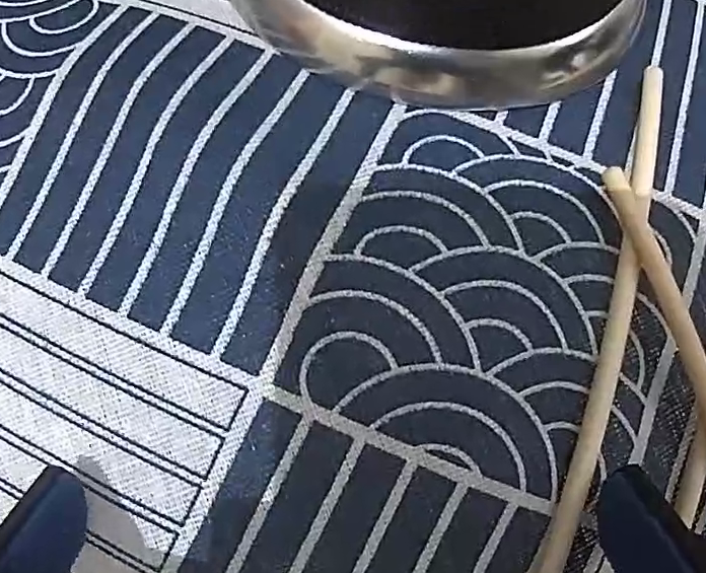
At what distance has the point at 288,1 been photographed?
5.28 inches

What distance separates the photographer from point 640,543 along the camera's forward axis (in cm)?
9.1

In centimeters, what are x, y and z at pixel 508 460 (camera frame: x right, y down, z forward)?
(3.0, 3.4, 11.5)

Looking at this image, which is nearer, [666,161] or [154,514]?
[154,514]

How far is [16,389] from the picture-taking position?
0.381 feet

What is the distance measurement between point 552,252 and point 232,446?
0.249 ft

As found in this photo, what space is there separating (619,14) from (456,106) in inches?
1.98

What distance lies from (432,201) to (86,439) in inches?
3.39

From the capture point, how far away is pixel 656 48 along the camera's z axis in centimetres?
14.4

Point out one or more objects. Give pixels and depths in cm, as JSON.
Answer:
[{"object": "blue-and-white patterned tablecloth", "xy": [136, 349], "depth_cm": 11.9}]

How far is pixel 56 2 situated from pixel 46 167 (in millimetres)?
53

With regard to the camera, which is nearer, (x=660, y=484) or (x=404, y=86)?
(x=660, y=484)

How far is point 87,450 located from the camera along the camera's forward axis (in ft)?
0.373

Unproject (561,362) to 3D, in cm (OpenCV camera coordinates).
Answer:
(4.2, 1.5, 12.1)

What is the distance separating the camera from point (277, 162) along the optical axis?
0.430 feet

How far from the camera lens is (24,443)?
0.113 meters

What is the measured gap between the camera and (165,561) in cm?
10.8
